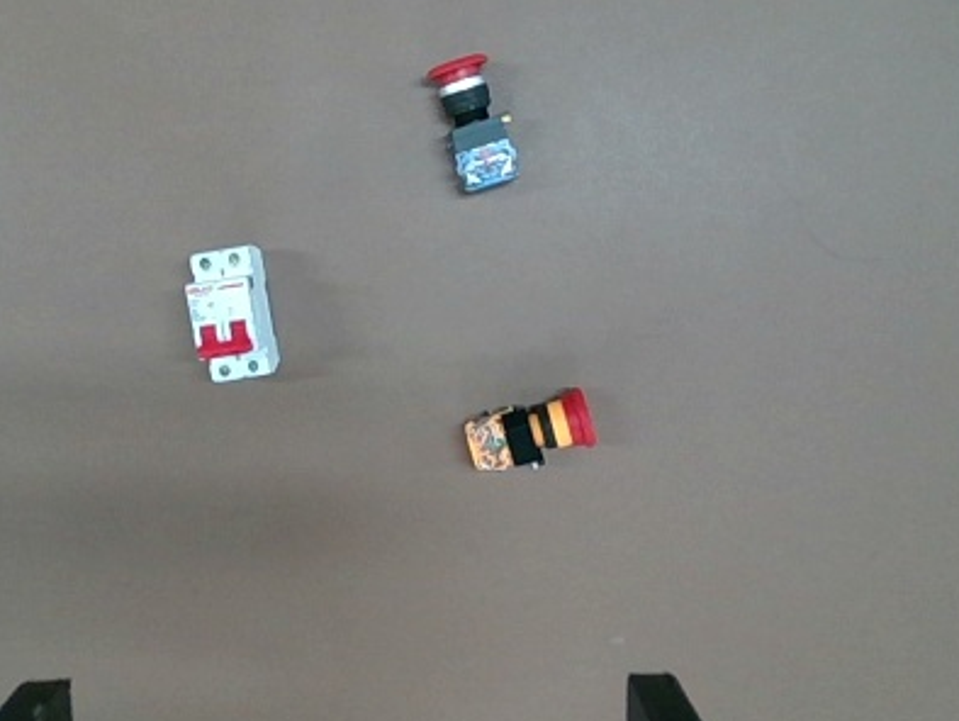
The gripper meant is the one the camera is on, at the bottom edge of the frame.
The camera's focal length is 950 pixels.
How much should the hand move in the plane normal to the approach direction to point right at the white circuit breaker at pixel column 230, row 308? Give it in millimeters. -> 89 mm to the left, then 40 mm up
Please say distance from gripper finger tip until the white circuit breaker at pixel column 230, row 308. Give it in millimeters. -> roughly 392 mm
